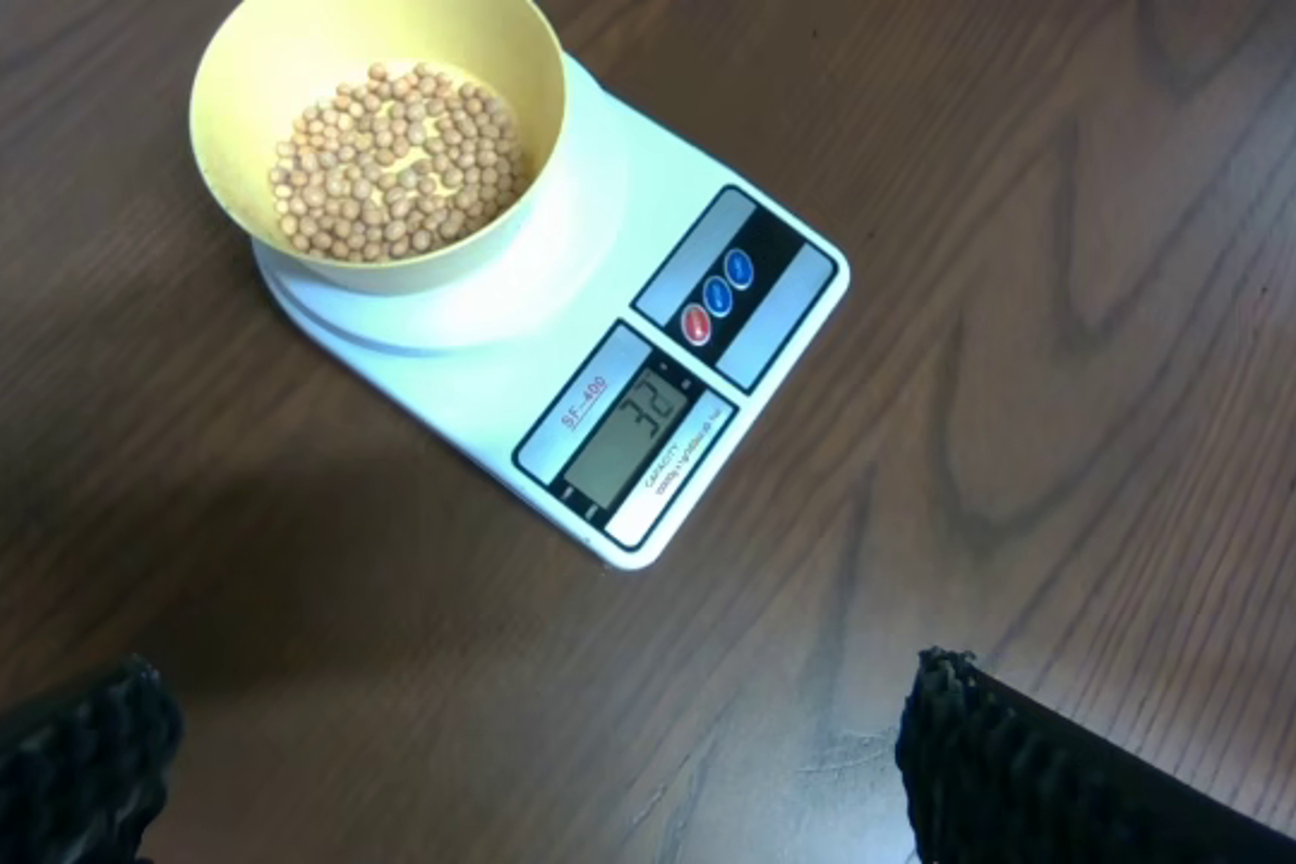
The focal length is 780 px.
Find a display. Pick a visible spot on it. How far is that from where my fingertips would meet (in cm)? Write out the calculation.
Where the fingertips would meet: at (537, 707), depth ≈ 9.5 cm
Display: at (649, 409), depth ≈ 28.1 cm
Forward = object depth − fingertip depth = 28.1 − 9.5 = 18.6 cm
Right of the fingertips ≈ 3.8 cm
Down from the fingertips ≈ -4.2 cm
Distance = √(forward² + right² + down²) = √(18.6² + 3.8² + (-4.2)²) = 19.4 cm
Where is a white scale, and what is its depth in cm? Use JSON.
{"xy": [591, 363], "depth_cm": 28.2}
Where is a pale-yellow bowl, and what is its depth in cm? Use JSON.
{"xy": [291, 46], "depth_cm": 27.0}
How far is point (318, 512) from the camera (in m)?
0.29
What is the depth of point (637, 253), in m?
0.29
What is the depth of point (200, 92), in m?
0.24
